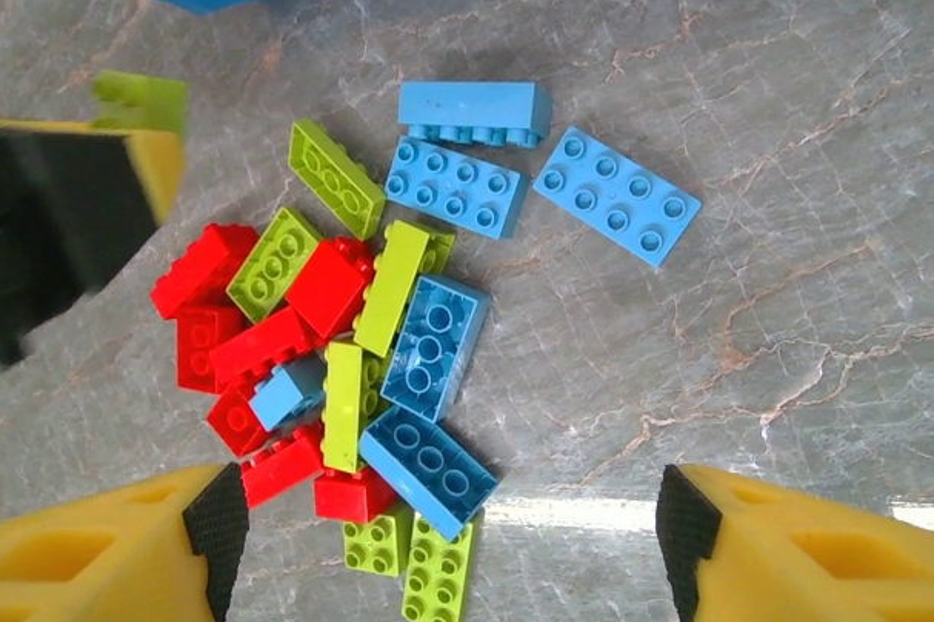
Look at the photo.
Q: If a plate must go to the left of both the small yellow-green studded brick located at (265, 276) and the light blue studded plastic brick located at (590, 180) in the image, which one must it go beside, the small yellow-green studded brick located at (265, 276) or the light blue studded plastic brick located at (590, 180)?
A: the small yellow-green studded brick
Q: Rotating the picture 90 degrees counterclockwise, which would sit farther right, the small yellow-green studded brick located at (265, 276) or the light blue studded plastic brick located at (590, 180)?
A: the small yellow-green studded brick
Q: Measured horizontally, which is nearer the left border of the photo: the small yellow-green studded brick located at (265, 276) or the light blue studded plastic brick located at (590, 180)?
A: the small yellow-green studded brick
